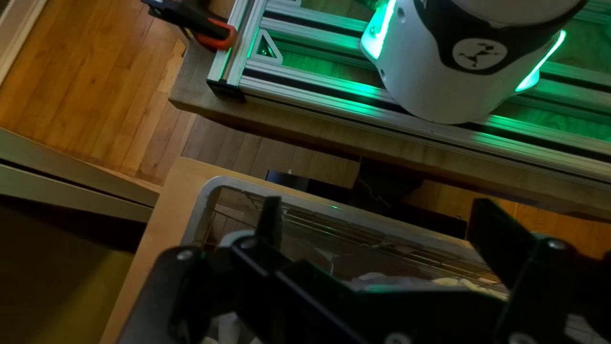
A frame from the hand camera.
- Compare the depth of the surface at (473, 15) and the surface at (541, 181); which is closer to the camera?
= surface at (473, 15)
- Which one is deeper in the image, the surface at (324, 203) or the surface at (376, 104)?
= surface at (376, 104)
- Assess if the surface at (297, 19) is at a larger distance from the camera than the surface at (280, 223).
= yes
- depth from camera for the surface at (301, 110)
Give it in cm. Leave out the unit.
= 40.1
